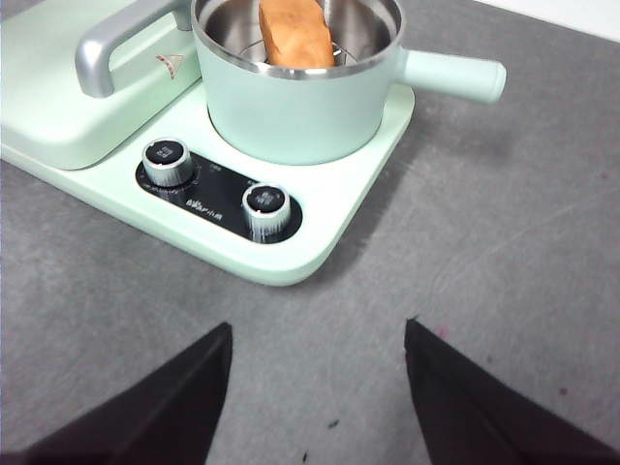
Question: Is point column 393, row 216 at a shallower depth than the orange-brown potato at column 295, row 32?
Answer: no

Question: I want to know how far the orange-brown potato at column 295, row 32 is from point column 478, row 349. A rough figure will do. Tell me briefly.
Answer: Around 11 inches.

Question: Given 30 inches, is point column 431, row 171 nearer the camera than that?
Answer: yes

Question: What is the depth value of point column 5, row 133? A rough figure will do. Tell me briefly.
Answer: Maybe 13 inches.

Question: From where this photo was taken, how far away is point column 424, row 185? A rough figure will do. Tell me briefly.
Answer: About 17 inches.

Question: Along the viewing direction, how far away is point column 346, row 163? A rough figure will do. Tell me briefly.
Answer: Close to 14 inches.

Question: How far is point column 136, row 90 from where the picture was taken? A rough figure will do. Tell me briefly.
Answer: The camera is 13 inches from point column 136, row 90.

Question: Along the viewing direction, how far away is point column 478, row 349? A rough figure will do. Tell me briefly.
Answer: About 13 inches.

